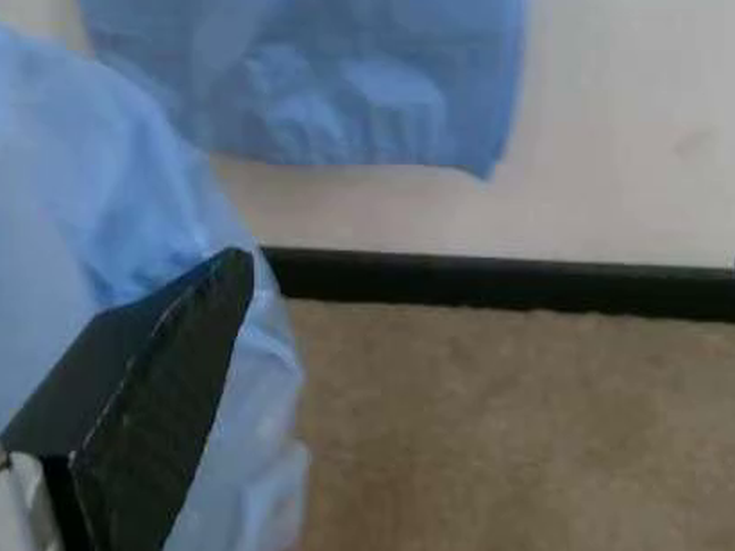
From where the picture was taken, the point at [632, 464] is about 47.4cm away.
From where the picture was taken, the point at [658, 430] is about 48.7cm away.
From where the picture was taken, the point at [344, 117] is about 42.5cm away.
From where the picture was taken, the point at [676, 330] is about 53.5cm away.
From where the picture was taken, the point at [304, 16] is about 38.5cm away.
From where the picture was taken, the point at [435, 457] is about 50.8cm away.
